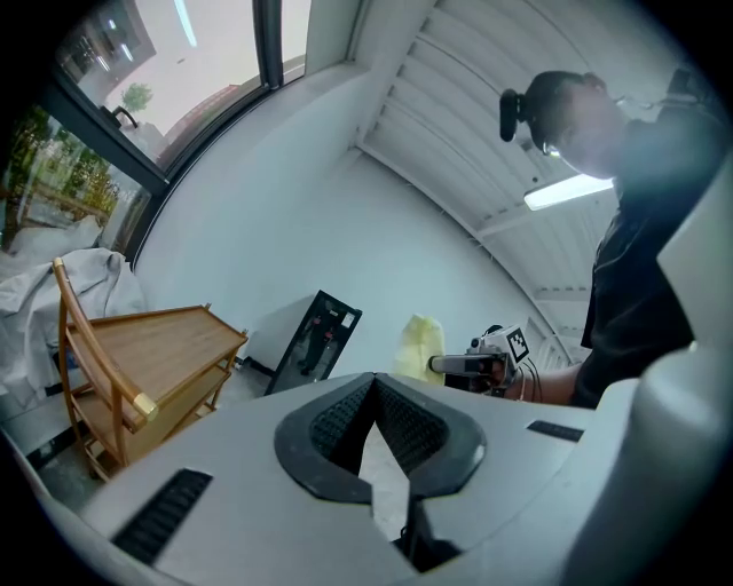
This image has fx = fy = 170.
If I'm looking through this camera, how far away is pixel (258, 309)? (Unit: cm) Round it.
Roughly 150 centimetres from the viewpoint.
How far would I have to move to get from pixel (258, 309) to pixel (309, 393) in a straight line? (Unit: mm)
Close to 1774 millimetres.
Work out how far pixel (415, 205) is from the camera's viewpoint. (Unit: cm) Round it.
Its depth is about 197 centimetres.
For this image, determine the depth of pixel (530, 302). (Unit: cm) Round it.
275 centimetres from the camera.
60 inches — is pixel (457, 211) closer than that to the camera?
no
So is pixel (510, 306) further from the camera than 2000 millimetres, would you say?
yes
